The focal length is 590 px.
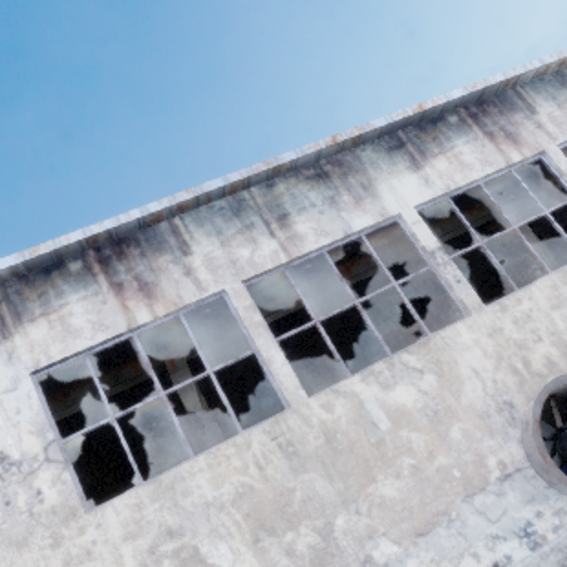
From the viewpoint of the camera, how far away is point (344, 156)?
13.0 metres

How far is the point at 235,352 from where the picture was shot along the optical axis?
2116 centimetres

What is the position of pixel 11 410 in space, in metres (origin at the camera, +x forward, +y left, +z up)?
(9.75, 4.55, -2.15)

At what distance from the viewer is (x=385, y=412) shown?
10334 mm

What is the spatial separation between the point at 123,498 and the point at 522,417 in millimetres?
7121

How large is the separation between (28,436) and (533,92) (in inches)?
530

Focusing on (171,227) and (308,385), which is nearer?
(171,227)

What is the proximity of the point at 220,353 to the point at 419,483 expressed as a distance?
11747 millimetres

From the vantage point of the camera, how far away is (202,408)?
13.0 meters

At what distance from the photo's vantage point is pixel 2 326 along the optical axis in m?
10.4

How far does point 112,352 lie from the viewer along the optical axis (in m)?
15.9

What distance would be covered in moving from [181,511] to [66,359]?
3381 mm

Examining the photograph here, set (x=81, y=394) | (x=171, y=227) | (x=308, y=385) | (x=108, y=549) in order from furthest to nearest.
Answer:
(x=308, y=385), (x=81, y=394), (x=171, y=227), (x=108, y=549)

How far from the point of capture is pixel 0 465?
367 inches

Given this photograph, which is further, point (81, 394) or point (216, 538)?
point (81, 394)

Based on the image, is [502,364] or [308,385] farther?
[308,385]

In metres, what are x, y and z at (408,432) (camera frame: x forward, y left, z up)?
(10.20, -2.21, -2.66)

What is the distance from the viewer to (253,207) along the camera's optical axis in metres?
12.1

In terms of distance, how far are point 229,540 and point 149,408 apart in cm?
1309

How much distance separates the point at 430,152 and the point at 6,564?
37.2ft

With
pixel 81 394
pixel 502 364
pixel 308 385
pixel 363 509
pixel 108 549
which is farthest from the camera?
pixel 308 385

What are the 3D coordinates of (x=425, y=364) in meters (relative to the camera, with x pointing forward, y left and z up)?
(10.84, -2.65, -1.55)

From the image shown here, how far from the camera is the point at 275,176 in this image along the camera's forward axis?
1246 cm
